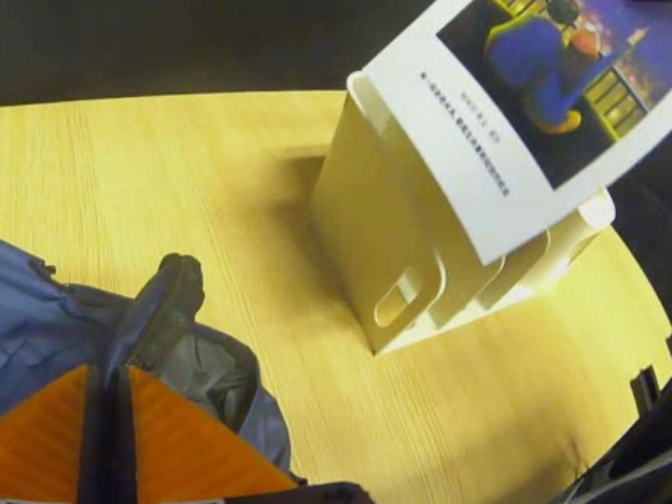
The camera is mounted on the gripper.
<question>how about the bookshelf near (419, 261), is it farther than 70 centimetres from the camera</question>
<answer>no</answer>
<question>So how far away from us is the surface at (280, 304) in this picture (cm)? A rough figure will do. Digits only.</question>
<answer>47</answer>
<question>What is the true 3D distance from the surface at (364, 124) to the bookshelf near (419, 261) (cm)? A rough figure will do. Digits only.</question>
<answer>15</answer>
<question>What's the camera's distance to the table near (111, 171) (cm)? A rough figure will do. Digits only.</question>
<answer>50</answer>
<question>How far away does the surface at (388, 215) sit from the point where this was shot (cm)? A rough figure will do. Digits only.</question>
<answer>44</answer>
<question>If I'm looking through this camera, how far away is the surface at (497, 168) (cm)? A rough figure will do. Digits only.</question>
<answer>32</answer>
<question>Check whether the distance from the camera to the surface at (201, 92) is below 100 centimetres.</question>
<answer>yes</answer>
<question>Is the surface at (240, 71) nearer to the camera than the surface at (407, 227), or the other way round?</question>
<answer>surface at (407, 227)</answer>
